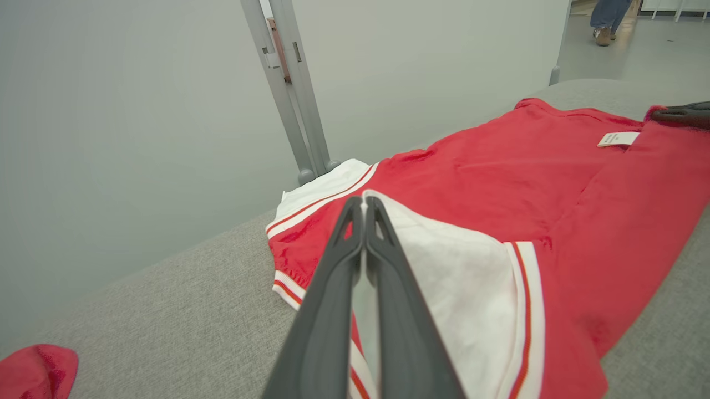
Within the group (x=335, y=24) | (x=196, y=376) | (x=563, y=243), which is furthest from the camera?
(x=335, y=24)

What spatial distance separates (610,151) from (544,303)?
0.750 ft

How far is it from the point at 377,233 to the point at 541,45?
113.4cm

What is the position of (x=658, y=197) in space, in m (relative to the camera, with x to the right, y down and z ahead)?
(0.248, 0.005, 0.209)

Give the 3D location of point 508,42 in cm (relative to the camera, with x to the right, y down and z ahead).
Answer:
(46.5, -44.6, 80.3)

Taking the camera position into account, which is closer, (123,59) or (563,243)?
(563,243)

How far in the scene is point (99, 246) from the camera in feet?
1.62

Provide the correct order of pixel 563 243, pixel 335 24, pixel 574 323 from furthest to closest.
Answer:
pixel 335 24, pixel 563 243, pixel 574 323

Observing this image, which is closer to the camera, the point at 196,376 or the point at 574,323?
the point at 574,323

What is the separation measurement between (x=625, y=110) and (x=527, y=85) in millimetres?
680

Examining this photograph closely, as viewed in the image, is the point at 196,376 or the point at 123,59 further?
the point at 123,59

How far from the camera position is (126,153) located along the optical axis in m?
0.46

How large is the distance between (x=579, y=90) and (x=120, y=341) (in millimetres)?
687

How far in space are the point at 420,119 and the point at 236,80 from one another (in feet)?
1.56

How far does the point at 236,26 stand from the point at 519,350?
56.8cm

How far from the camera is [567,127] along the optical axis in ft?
1.09

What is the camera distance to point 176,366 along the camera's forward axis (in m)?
0.17

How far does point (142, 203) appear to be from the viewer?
501 millimetres

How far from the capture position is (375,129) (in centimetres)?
68.6

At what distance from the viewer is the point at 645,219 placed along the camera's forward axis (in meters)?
0.20

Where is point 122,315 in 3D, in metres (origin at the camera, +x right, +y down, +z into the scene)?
(-0.200, 0.107, 0.224)

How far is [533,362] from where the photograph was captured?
128 mm

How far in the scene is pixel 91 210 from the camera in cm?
46.3
